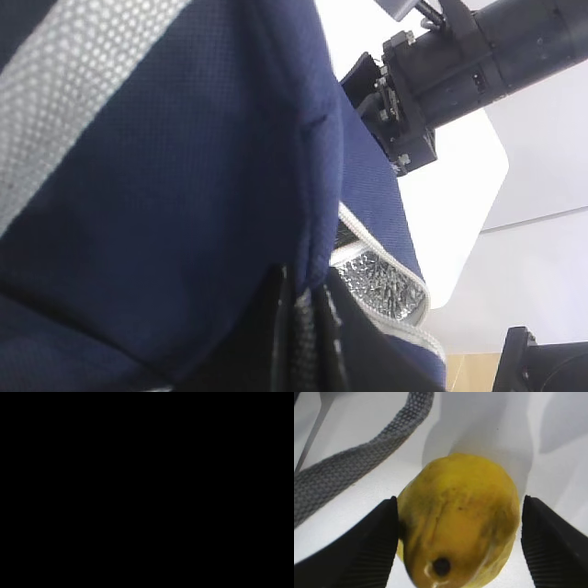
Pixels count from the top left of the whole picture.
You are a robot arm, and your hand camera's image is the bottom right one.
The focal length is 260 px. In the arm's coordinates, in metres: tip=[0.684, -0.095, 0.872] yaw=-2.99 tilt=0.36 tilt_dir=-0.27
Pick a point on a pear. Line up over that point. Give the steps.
Pear: pixel (460, 525)
Spot straight below the gripper: (458, 516)
Error right in the picture ≈ 0.006 m
Error up in the picture ≈ 0.004 m
Picture right, in the arm's axes = (cos(yaw), sin(yaw)) = (cos(-2.99), sin(-2.99)) = (-0.989, -0.151)
Picture up, in the arm's axes = (-sin(yaw), cos(yaw)) = (0.151, -0.989)
Move = error right × picture right + error up × picture up = 0.006 × (-0.989, -0.151) + 0.004 × (0.151, -0.989) = (-0.005, -0.005) m
New position = tip + move = (0.684, -0.095) + (-0.005, -0.005) = (0.679, -0.100) m
Length of the move = √((-0.005)² + (-0.005)²) = 0.007 m
Lined up already (within 0.02 m)? 0.007 < 0.02, so yes
